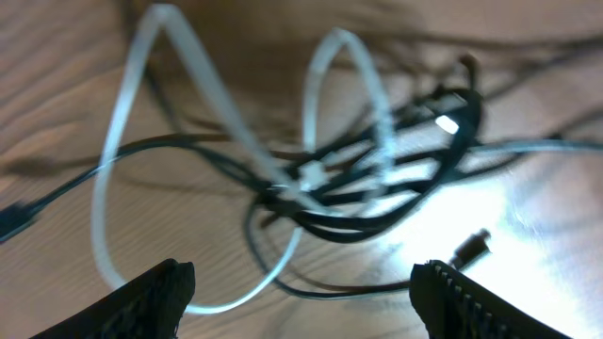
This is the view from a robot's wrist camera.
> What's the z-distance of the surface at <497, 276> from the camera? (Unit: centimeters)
21.8 centimeters
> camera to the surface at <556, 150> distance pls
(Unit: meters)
0.189 meters
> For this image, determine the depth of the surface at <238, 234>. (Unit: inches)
8.4 inches
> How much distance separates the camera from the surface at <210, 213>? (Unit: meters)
0.209 meters
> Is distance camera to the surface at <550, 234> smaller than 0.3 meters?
yes
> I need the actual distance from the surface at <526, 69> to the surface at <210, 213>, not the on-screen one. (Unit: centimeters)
21.4 centimeters
